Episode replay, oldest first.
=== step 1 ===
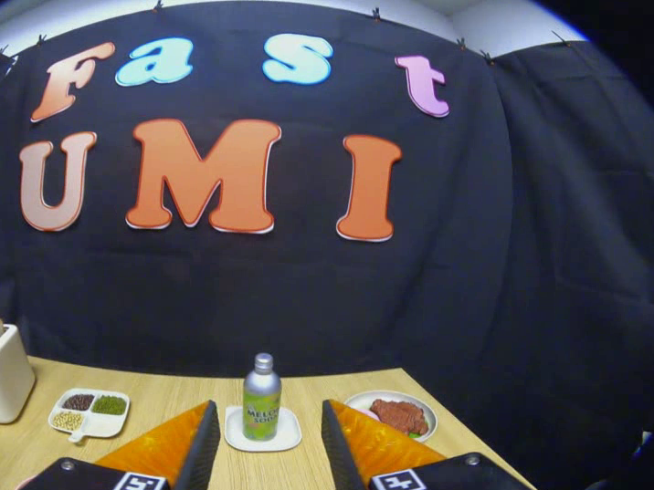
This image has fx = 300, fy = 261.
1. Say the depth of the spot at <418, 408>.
0.493 m
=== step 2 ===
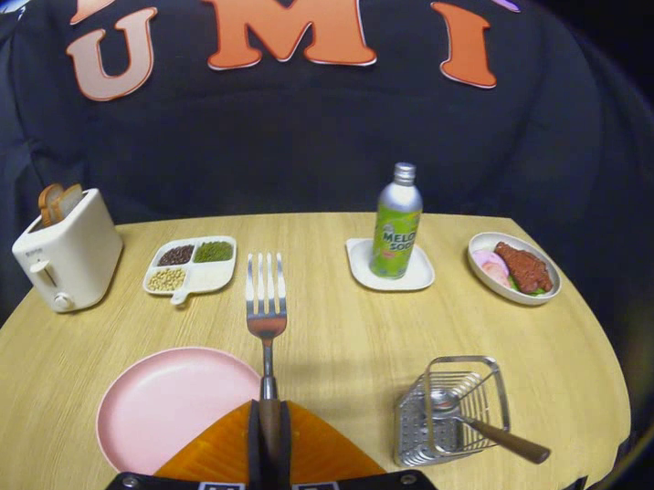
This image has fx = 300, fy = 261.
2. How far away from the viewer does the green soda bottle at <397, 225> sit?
0.406 m
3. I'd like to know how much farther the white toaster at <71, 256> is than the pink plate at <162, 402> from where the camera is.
0.078 m
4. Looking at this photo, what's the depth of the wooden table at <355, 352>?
0.350 m
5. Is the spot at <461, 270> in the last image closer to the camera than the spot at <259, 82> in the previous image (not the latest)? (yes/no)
yes
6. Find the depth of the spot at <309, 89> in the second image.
0.561 m
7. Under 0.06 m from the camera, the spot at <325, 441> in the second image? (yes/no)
no
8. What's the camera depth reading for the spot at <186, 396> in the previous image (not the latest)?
0.505 m
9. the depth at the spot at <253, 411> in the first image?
0.375 m
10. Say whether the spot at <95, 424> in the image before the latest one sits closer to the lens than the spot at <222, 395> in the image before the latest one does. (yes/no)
yes
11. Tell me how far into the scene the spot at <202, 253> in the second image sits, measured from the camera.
0.516 m
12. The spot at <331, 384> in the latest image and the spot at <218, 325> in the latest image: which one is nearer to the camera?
the spot at <331, 384> in the latest image
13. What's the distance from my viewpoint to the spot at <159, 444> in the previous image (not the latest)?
0.072 m
